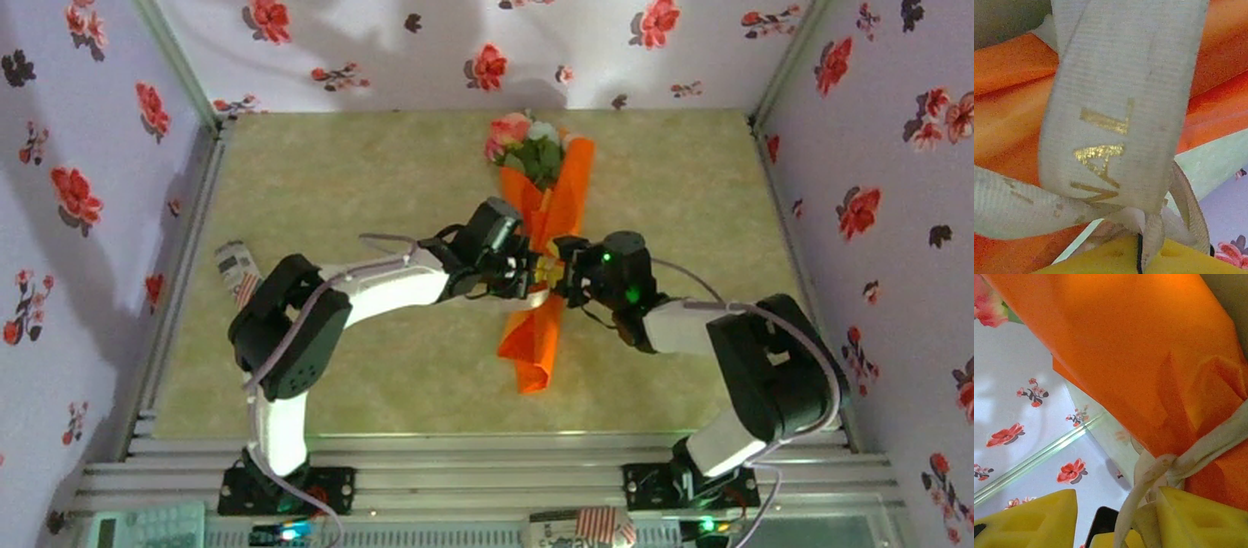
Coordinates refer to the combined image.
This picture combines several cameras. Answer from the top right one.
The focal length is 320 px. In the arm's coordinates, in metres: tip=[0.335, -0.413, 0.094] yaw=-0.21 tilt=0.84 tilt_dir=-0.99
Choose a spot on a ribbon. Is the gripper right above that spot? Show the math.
Ribbon: pixel (1114, 100)
Spot straight below the gripper: (1026, 77)
Error right in the image ~ 0.006 m
Error up in the image ~ 0.043 m (as if seen from straight overhead; perspective puts the point's pixel below the landing spot)
Image right, in the arm's axes = (cos(yaw), sin(yaw)) = (cos(-0.21), sin(-0.21)) = (0.978, -0.208)
Image up, in the arm's axes = (-sin(yaw), cos(yaw)) = (0.208, 0.978)
Move = error right * image right + error up * image up = 0.006 * (0.978, -0.208) + 0.043 * (0.208, 0.978) = (0.015, 0.041) m
Target = tip + move = (0.335, -0.413) + (0.015, 0.041) = (0.350, -0.372) m
Length of the move = sqrt(0.015**2 + 0.041**2) = 0.044 m
Lined up (within 0.02 m)? 0.044 >= 0.02, so no
